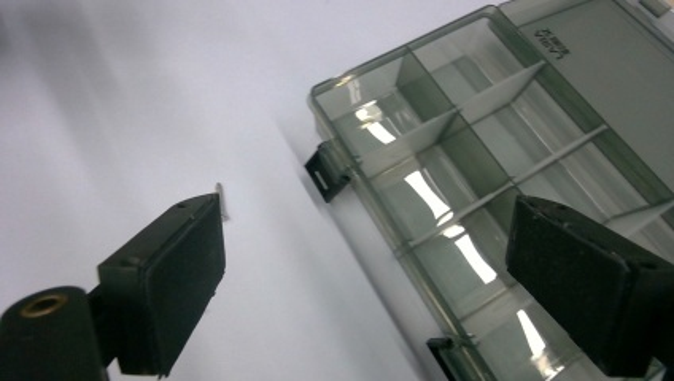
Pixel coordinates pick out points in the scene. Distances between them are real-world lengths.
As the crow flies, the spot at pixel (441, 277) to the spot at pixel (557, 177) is 100 millimeters.
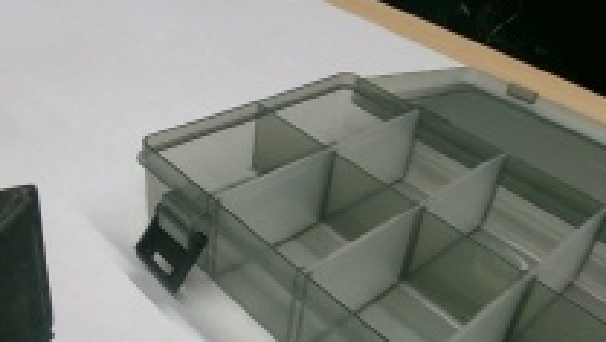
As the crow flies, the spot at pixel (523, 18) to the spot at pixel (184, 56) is 1773 millimeters.
